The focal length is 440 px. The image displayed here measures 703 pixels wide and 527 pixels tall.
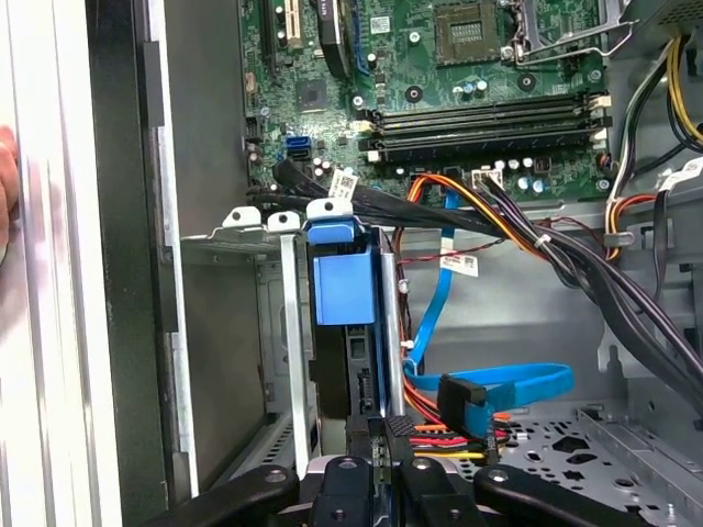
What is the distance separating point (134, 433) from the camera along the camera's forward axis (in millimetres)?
155

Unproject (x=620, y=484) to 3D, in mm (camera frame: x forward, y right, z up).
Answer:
(208, 131, -105)

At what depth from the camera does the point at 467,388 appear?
16.5cm

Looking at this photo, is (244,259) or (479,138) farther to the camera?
(244,259)

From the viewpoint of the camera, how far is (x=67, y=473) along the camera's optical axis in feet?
1.151

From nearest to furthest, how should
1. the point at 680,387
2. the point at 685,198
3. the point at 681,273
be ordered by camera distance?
the point at 680,387 < the point at 685,198 < the point at 681,273

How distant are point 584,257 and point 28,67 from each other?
1.436ft

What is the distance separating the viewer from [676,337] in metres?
0.191

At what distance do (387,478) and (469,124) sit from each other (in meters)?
0.233

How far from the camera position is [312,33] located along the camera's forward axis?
0.305 m

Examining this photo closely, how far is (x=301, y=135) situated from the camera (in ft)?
1.010

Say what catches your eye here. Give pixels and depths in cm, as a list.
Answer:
- blue-framed silver rectangular disk (346, 287): 16.3 cm

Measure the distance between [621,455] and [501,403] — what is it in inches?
4.58

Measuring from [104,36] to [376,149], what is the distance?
16.8cm

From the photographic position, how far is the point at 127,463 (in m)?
0.155

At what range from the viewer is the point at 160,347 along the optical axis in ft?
0.516

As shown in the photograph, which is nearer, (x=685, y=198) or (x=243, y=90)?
(x=685, y=198)

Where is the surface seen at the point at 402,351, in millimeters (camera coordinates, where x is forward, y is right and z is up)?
(242, 30, -46)
